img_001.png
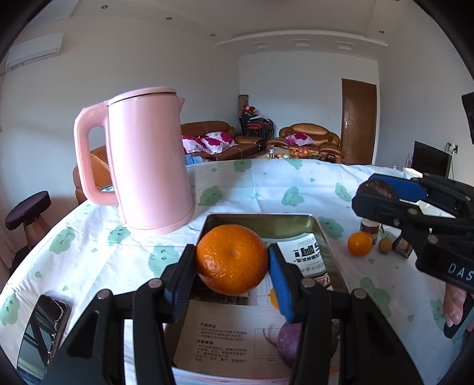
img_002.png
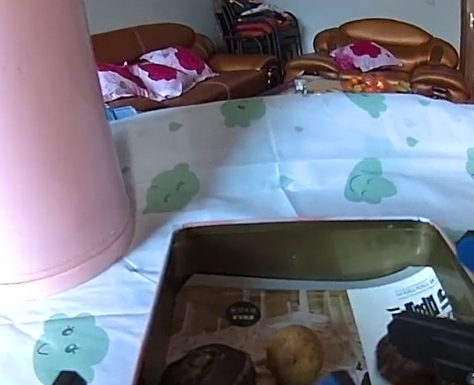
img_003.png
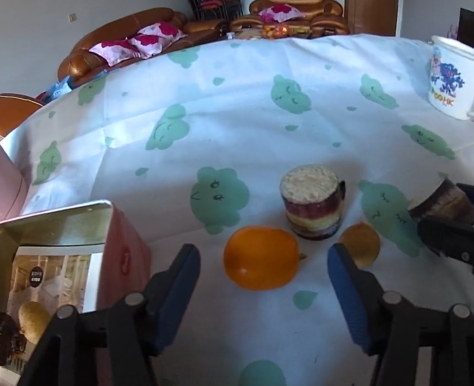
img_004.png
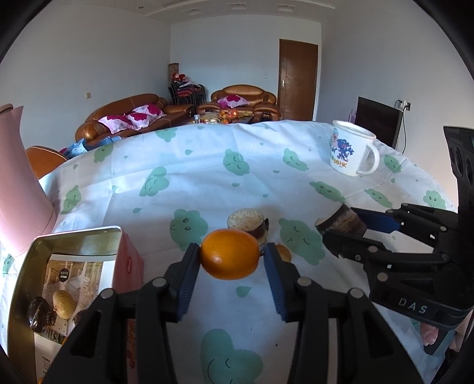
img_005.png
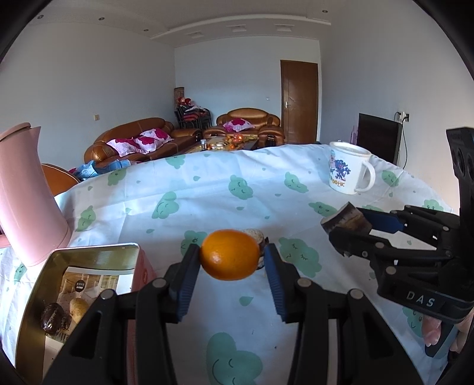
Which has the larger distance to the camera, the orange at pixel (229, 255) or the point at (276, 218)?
point at (276, 218)
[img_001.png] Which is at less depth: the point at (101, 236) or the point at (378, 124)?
point at (101, 236)
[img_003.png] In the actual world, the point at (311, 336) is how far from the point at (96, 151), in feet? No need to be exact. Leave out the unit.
1
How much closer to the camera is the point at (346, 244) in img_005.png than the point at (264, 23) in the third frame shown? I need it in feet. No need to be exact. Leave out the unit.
8
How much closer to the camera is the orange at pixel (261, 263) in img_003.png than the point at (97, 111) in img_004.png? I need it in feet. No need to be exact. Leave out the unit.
5
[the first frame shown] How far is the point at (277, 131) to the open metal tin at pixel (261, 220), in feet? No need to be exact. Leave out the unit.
14
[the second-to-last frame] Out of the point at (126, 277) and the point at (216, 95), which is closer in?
point at (126, 277)
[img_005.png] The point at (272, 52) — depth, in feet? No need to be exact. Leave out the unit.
10
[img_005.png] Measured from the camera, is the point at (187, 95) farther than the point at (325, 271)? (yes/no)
yes
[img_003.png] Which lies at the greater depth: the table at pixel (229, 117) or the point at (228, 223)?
table at pixel (229, 117)
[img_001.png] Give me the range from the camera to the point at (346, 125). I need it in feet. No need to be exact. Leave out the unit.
11
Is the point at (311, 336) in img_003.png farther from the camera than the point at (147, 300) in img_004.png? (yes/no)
yes
